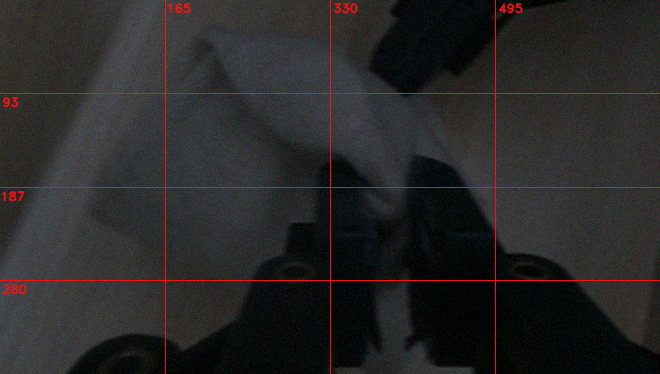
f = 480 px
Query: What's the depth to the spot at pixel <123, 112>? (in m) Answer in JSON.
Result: {"value_m": 0.146}
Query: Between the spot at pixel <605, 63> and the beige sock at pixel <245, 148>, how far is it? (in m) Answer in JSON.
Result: {"value_m": 0.156}
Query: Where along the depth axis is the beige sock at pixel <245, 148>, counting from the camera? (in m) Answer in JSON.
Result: {"value_m": 0.096}
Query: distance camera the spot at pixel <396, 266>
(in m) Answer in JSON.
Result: {"value_m": 0.098}
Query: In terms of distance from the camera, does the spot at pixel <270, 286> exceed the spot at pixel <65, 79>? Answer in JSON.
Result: {"value": false}
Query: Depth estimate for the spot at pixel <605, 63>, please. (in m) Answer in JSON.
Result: {"value_m": 0.182}
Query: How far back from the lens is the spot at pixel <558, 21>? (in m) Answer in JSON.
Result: {"value_m": 0.182}
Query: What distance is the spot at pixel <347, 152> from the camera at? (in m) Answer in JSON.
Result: {"value_m": 0.095}
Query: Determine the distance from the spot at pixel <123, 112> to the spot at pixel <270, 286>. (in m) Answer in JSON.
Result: {"value_m": 0.098}
